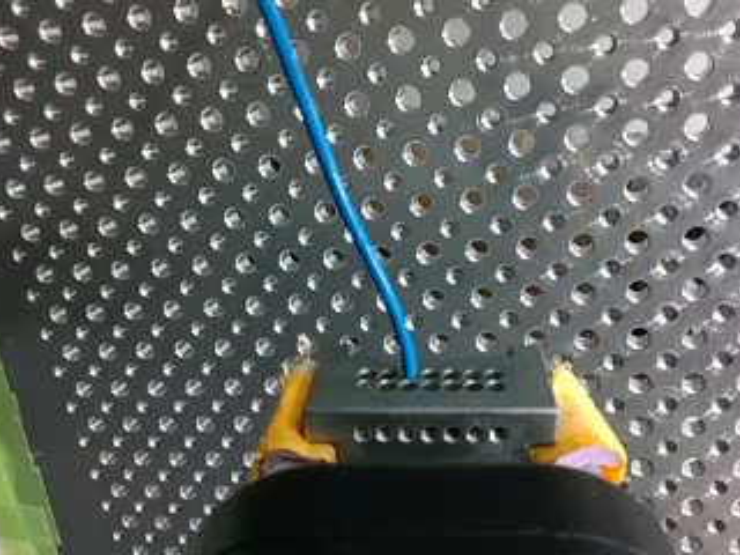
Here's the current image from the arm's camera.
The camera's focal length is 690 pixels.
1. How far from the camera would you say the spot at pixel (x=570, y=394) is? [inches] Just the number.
4.8
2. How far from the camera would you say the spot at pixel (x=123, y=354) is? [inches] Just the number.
13.3
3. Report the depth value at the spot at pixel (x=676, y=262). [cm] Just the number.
25.3
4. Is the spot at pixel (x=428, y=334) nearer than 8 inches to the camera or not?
Nope
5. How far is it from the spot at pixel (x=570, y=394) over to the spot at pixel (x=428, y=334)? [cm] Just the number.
16.8
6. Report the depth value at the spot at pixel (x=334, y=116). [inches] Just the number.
10.6
